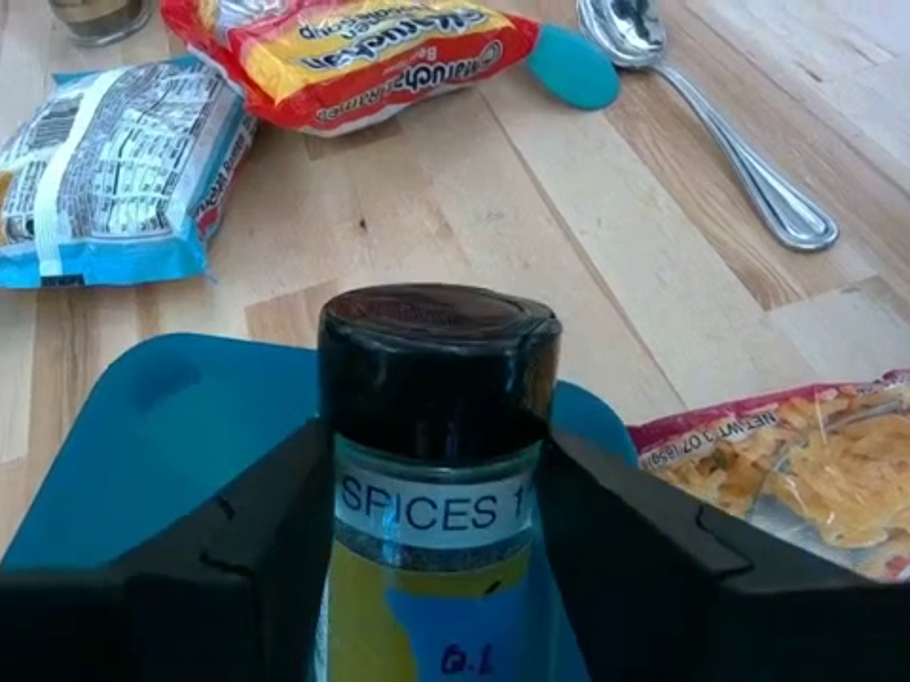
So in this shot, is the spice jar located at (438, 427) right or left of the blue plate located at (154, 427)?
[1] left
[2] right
[2] right
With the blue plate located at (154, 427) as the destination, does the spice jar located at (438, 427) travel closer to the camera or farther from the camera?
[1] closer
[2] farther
[2] farther
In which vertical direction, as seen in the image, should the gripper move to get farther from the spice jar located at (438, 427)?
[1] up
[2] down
[2] down
